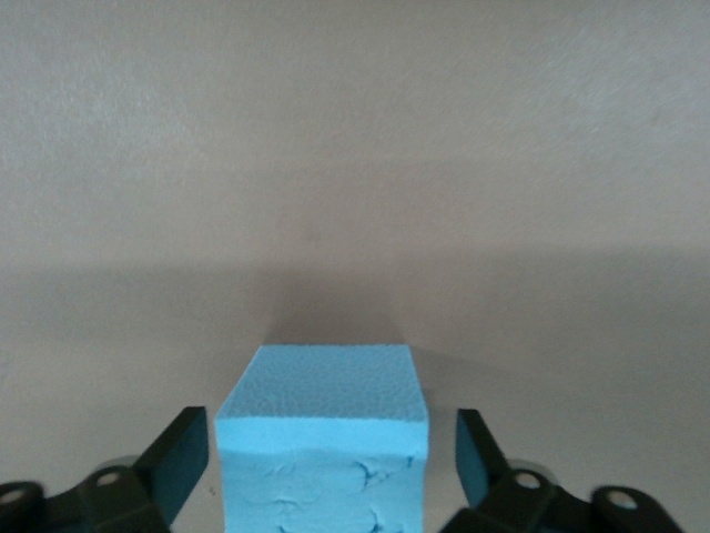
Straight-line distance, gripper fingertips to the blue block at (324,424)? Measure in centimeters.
5.4 centimeters
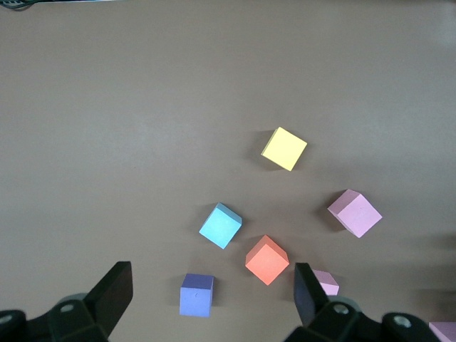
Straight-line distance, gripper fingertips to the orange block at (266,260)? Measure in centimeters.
39.3 centimeters
